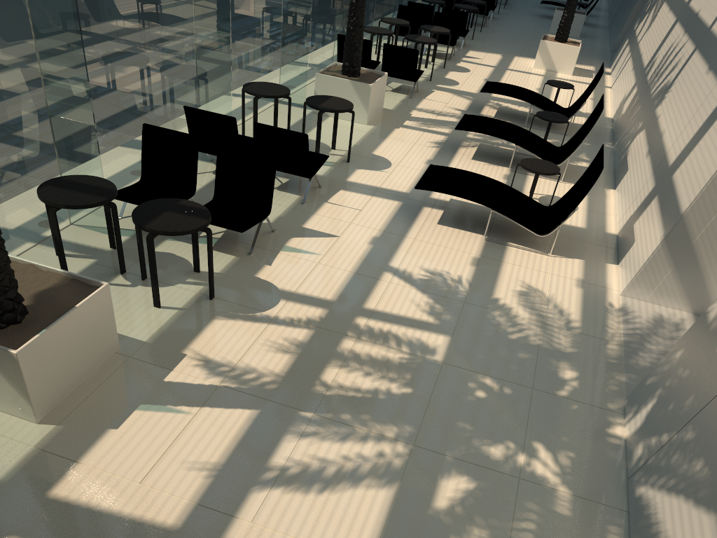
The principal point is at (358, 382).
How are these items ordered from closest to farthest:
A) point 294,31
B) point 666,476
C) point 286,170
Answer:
point 666,476, point 286,170, point 294,31

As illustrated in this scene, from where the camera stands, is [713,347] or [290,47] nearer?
[713,347]

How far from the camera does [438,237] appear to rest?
295 inches

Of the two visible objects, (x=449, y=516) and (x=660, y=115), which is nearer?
(x=449, y=516)

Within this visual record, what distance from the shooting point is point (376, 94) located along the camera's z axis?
414 inches

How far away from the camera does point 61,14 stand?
5.30 meters

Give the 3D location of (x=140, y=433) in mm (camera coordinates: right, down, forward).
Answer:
(-1588, 373, 4444)

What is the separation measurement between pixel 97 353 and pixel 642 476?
427 centimetres

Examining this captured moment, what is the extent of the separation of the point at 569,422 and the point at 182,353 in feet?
10.9

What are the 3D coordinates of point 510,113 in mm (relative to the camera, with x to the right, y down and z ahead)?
(3024, -5336, 12123)

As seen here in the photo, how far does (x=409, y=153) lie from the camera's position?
9690 mm

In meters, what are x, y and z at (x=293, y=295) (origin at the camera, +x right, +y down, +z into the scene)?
(-0.65, -0.87, 6.11)

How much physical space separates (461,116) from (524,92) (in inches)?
55.1

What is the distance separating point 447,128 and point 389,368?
7.18 m

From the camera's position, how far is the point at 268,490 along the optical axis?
419 centimetres

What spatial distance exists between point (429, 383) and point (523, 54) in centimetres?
1523

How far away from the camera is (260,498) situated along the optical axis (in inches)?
163

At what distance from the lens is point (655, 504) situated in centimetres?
413

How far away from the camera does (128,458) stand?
4259 mm

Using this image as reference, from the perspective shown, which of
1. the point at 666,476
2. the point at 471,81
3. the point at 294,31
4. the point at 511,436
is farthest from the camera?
the point at 471,81

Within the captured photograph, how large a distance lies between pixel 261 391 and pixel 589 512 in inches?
105

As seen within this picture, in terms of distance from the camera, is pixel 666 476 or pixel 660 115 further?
pixel 660 115

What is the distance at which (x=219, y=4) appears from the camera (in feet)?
24.8
